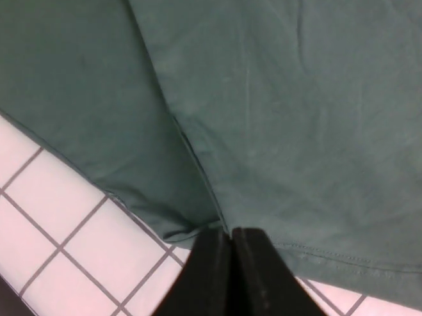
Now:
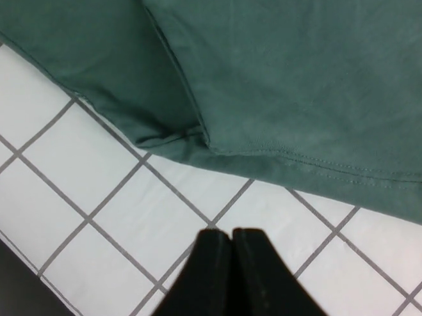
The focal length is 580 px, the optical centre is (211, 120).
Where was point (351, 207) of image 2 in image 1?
[359, 296]
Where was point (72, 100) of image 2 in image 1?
[106, 196]
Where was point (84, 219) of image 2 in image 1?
[117, 306]
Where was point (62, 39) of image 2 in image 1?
[97, 144]
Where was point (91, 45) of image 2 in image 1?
[123, 149]
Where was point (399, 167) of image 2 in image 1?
[401, 259]
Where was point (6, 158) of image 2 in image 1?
[51, 252]
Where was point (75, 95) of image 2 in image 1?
[109, 195]
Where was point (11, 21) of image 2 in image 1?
[52, 128]
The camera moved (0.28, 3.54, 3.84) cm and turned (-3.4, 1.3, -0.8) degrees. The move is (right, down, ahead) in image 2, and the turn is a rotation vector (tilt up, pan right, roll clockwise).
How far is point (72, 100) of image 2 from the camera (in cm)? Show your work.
Same point in image 1: (106, 196)
Lens distortion: small
Without the rotation = (106, 196) rotated by (3.4, -1.3, 0.8) degrees = (92, 160)
Shift in y = 160 - 100 = 60 px
Pixels from centre = 160 - 120 = 40 px
Depth = (focal length * move down - pixels from centre * move ahead) / shift = (580 * 3.54 - 40 * 3.84) / 60 = (2053.2 - 153.6) / 60 = 1899.6 / 60 = 31.7 cm
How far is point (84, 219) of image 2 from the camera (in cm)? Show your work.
Same point in image 1: (117, 306)
Lens distortion: small
Without the rotation = (117, 306) rotated by (3.4, -1.3, 0.8) degrees = (103, 268)
Shift in y = 268 - 219 = 49 px
Pixels from centre = 268 - 120 = 148 px
Depth = (focal length * move down - pixels from centre * move ahead) / shift = (580 * 3.54 - 148 * 3.84) / 49 = (2053.2 - 568.32) / 49 = 1484.88 / 49 = 30.3 cm
